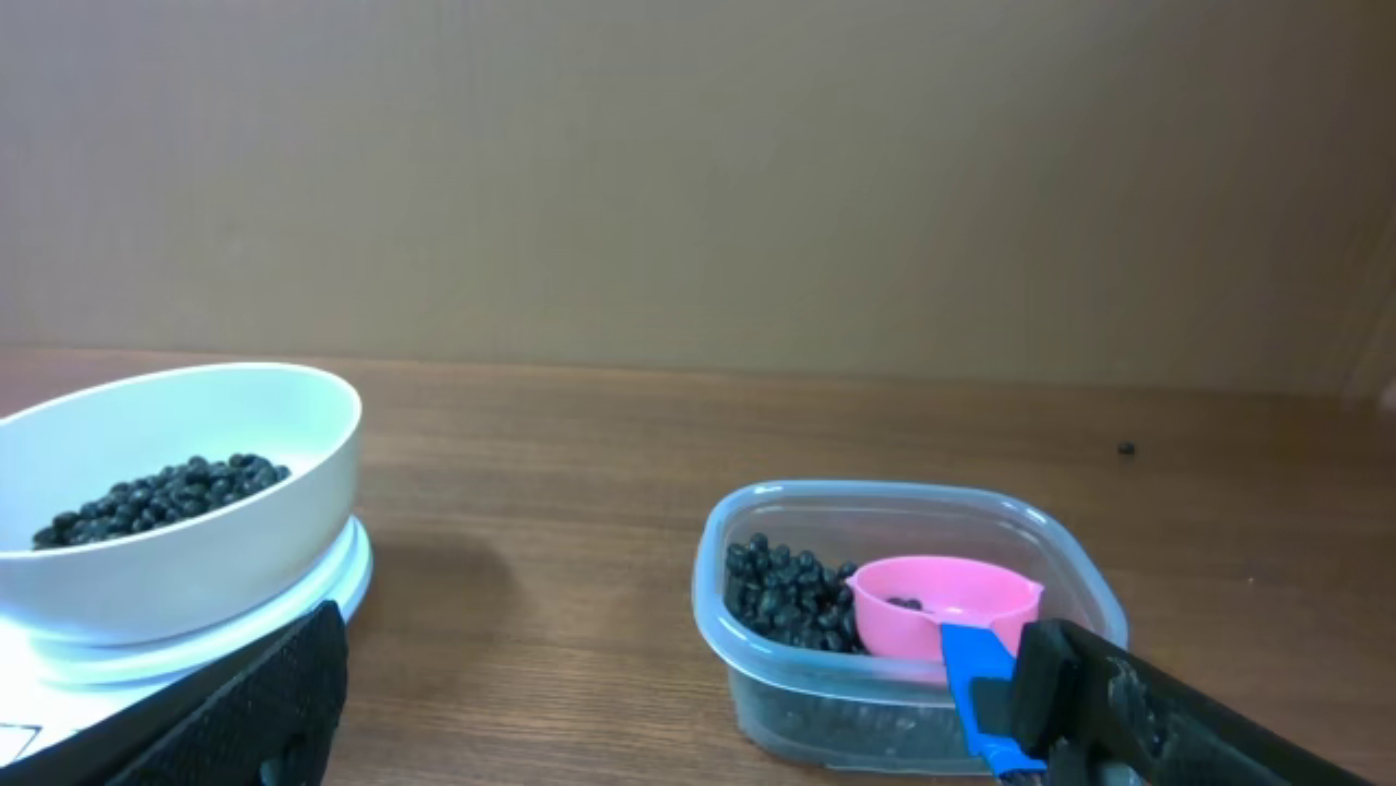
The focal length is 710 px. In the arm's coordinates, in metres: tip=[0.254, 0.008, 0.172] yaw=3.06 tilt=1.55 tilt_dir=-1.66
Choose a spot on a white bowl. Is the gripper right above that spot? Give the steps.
White bowl: at (127, 590)
Where the gripper would land: below the image
Gap right in the image ≈ -0.205 m
Gap up in the image ≈ 0.129 m
Image right, in the arm's axes = (cos(yaw), sin(yaw)) = (cos(3.06), sin(3.06)) = (-0.997, 0.082)
Image up, in the arm's axes = (-sin(yaw), cos(yaw)) = (-0.082, -0.997)
Move = gap right * image right + gap up * image up = -0.205 * (-0.997, 0.082) + 0.129 * (-0.082, -0.997) = (0.194, -0.145) m
Goal = tip + move = (0.254, 0.008) + (0.194, -0.145) = (0.448, -0.137) m
Length of the move = sqrt(0.194^2 + (-0.145)^2) = 0.242 m
Lined up (within 0.02 m)? 0.242 >= 0.02, so no
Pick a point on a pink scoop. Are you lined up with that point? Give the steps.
Pink scoop: at (971, 592)
Where the gripper would land: below the image
Gap right in the image ≈ 0.129 m
Gap up in the image ≈ 0.178 m
Image right, in the arm's axes = (cos(yaw), sin(yaw)) = (cos(3.06), sin(3.06)) = (-0.997, 0.082)
Image up, in the arm's axes = (-sin(yaw), cos(yaw)) = (-0.082, -0.997)
Move = gap right * image right + gap up * image up = 0.129 * (-0.997, 0.082) + 0.178 * (-0.082, -0.997) = (-0.143, -0.167) m
Goal = tip + move = (0.254, 0.008) + (-0.143, -0.167) = (0.111, -0.159) m
Length of the move = sqrt((-0.143)^2 + (-0.167)^2) = 0.220 m
Lined up (within 0.02 m)? 0.220 >= 0.02, so no
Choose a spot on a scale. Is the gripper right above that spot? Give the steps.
Scale: at (70, 684)
Where the gripper would land: below the image
Gap right in the image ≈ -0.247 m
Gap up in the image ≈ 0.132 m
Image right, in the arm's axes = (cos(yaw), sin(yaw)) = (cos(3.06), sin(3.06)) = (-0.997, 0.082)
Image up, in the arm's axes = (-sin(yaw), cos(yaw)) = (-0.082, -0.997)
Move = gap right * image right + gap up * image up = -0.247 * (-0.997, 0.082) + 0.132 * (-0.082, -0.997) = (0.235, -0.152) m
Goal = tip + move = (0.254, 0.008) + (0.235, -0.152) = (0.489, -0.144) m
Length of the move = sqrt(0.235^2 + (-0.152)^2) = 0.280 m
Lined up (within 0.02 m)? 0.280 >= 0.02, so no
